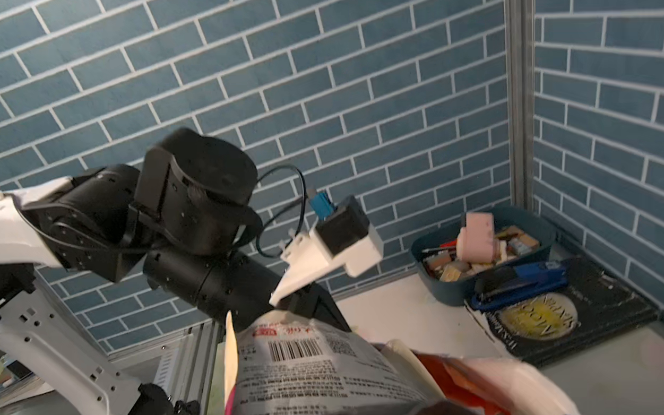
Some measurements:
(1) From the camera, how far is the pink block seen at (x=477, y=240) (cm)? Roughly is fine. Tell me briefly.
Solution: 66 centimetres, roughly.
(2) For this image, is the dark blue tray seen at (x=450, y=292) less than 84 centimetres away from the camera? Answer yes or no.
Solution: yes
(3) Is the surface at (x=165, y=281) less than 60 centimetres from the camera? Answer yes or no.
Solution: yes
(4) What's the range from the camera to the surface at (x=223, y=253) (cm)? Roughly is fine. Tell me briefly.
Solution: About 27 centimetres from the camera.
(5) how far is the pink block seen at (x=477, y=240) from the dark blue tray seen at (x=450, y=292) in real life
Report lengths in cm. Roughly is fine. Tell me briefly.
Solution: roughly 10 centimetres
